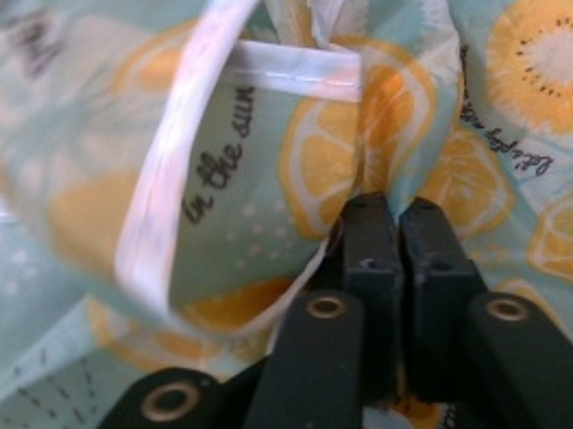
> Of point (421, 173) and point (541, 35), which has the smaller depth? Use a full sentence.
Of point (541, 35) and point (421, 173), the one nearer the lens is point (421, 173).
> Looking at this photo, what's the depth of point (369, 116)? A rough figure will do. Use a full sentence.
The depth of point (369, 116) is 4 inches.
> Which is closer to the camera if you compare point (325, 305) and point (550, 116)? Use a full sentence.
Out of point (325, 305) and point (550, 116), closest to the camera is point (325, 305).
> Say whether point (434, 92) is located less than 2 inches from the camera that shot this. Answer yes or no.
no
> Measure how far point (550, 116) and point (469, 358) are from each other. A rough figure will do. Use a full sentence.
distance from point (550, 116) to point (469, 358) is roughly 4 inches
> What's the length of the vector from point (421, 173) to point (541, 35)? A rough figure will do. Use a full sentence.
The distance of point (421, 173) from point (541, 35) is about 3 inches.
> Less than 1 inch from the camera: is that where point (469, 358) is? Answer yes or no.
no
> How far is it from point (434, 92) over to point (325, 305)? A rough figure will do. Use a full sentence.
The Euclidean distance from point (434, 92) to point (325, 305) measures 2 inches.
